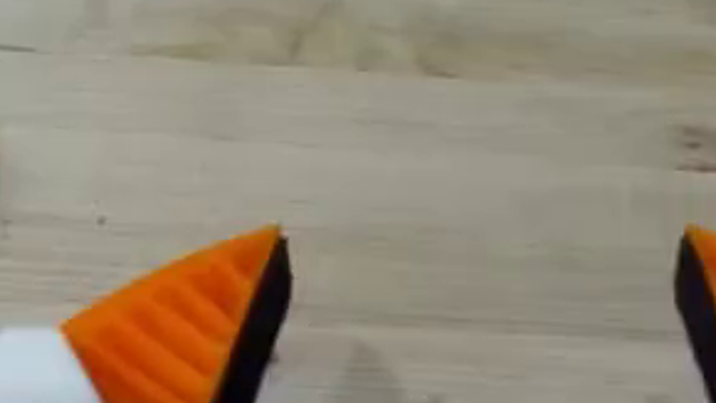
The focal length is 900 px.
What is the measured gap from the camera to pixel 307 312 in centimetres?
43.4

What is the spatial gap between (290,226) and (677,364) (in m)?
0.20

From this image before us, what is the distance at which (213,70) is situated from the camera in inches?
19.20

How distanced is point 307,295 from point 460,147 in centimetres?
10.9

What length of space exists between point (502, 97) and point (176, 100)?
0.17 metres

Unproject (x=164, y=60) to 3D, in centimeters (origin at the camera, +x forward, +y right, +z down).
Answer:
(49.1, -10.1, -7.5)

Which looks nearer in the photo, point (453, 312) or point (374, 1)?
point (453, 312)

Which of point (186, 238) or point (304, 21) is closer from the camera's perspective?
point (186, 238)

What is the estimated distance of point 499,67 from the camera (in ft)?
1.57

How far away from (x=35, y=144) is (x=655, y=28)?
1.088 ft

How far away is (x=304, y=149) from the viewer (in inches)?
18.39

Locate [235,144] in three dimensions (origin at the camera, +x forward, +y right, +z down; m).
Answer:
(0.470, -0.061, -0.029)

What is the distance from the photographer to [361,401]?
417 mm

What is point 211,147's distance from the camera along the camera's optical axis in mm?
470

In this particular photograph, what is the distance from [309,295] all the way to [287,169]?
0.221ft

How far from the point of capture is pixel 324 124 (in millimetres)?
472

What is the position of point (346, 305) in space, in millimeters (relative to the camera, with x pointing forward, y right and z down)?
(435, -5, 49)

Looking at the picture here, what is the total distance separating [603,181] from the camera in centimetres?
45.2

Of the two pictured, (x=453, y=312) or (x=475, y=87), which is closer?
(x=453, y=312)

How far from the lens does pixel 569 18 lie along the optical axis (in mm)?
490

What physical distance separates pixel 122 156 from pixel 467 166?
0.17m
